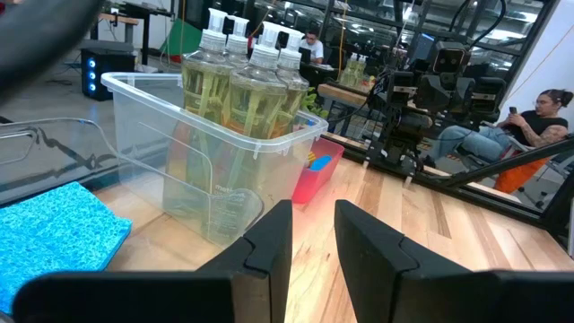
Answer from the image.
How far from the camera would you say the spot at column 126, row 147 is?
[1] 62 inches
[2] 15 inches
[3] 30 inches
[2]
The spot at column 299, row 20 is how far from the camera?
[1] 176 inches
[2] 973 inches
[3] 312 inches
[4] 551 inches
[1]
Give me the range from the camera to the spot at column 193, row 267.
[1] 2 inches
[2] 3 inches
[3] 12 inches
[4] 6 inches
[3]
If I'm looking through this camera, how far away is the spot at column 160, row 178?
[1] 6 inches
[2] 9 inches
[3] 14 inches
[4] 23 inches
[3]
